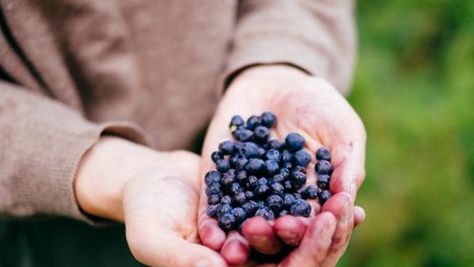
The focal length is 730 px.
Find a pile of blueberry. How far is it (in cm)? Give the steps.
Position in the image: (263, 175)
Edges: (206, 184), (330, 163)
Apparent span = sqrt((330 - 206)^2 + (184 - 163)^2) = 126 px
True span ≈ 8.5 cm
Depth = focal length * true span / apparent span = 730 * 8.5 / 126 = 49.2 cm
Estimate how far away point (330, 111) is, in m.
0.513
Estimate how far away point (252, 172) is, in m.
0.498
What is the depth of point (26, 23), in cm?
51.9
